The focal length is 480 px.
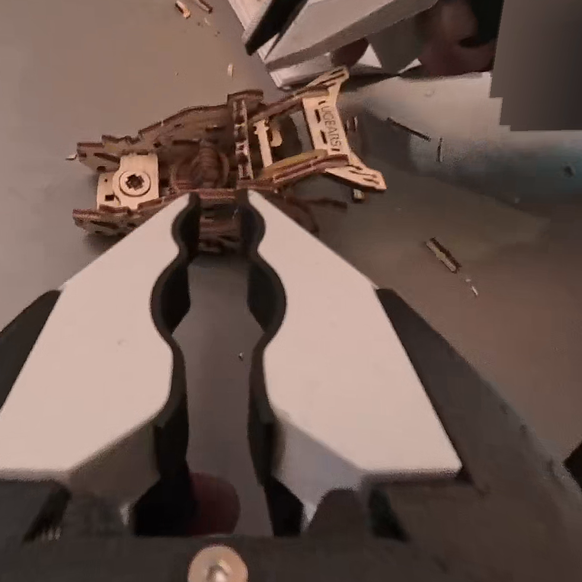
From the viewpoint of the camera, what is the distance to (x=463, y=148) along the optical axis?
29.0 cm

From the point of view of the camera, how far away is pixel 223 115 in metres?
0.179

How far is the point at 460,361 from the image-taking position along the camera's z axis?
86 millimetres

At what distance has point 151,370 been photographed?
0.076 meters

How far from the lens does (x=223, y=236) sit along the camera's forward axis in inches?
7.57

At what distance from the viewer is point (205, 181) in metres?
0.176

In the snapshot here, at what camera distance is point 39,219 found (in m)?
0.179

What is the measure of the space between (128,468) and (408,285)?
18.5 centimetres

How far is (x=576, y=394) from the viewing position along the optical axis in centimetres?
24.3

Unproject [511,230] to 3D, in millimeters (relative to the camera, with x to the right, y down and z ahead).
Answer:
(114, -35, 274)

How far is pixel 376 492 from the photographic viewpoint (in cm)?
6.7

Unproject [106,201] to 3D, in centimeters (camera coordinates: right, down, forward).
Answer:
(-7.9, -3.9, 18.9)

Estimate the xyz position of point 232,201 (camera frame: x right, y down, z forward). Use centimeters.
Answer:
(-2.2, -3.3, 16.8)
